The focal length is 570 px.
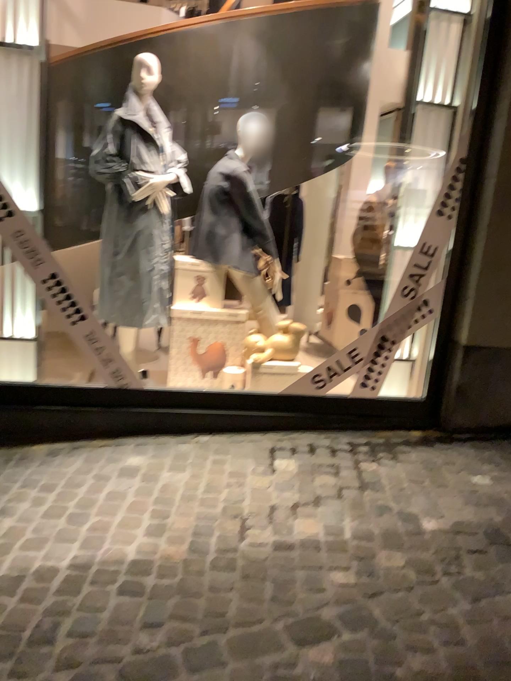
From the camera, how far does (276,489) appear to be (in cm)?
264

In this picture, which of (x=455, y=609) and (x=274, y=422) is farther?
(x=274, y=422)

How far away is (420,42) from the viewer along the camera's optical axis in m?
3.65

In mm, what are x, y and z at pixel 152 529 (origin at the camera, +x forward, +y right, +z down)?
(2285, -415, 793)

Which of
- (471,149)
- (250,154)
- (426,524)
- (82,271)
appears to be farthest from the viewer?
(82,271)

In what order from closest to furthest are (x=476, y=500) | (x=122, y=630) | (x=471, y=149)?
(x=122, y=630) → (x=476, y=500) → (x=471, y=149)

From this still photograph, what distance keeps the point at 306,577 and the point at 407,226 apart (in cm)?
196

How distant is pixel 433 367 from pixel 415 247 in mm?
715

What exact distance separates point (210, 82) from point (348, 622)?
307 centimetres

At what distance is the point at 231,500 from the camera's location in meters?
2.53

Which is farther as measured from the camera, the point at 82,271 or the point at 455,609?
the point at 82,271

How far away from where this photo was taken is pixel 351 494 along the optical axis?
262 centimetres

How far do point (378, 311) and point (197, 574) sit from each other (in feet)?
5.83

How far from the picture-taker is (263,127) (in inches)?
134

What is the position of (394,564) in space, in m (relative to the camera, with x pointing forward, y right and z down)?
(2.12, 0.52, 0.87)

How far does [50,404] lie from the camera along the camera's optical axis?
2949 mm

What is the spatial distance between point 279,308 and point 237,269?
0.36 metres

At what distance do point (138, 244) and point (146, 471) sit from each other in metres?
1.27

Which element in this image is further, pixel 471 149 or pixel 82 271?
pixel 82 271

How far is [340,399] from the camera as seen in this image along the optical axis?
324 centimetres

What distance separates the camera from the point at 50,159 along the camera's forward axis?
351 centimetres

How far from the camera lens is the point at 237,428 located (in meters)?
3.17

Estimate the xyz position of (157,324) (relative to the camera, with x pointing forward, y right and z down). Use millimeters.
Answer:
(3361, -579, -50)
